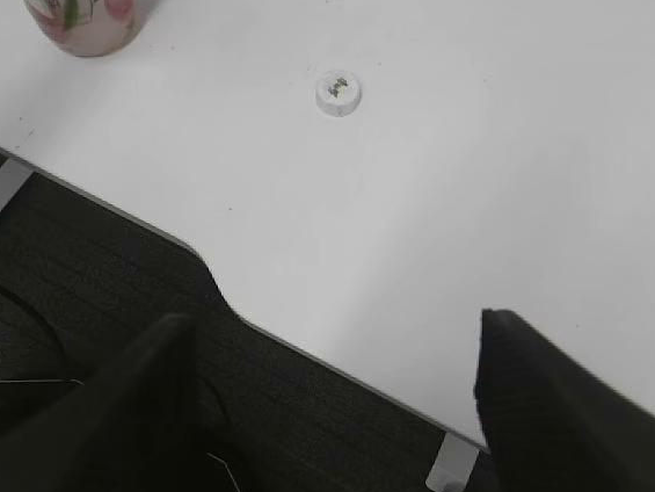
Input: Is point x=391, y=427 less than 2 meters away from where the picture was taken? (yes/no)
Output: yes
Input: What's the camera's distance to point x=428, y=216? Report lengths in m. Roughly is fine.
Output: 0.36
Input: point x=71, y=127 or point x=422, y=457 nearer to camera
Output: point x=71, y=127
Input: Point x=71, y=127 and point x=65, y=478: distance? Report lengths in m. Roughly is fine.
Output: 0.35
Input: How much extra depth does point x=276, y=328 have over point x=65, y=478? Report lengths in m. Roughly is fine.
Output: 0.27
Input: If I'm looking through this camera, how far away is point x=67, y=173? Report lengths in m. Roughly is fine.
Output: 0.37
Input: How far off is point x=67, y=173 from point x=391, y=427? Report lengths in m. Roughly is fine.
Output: 0.82
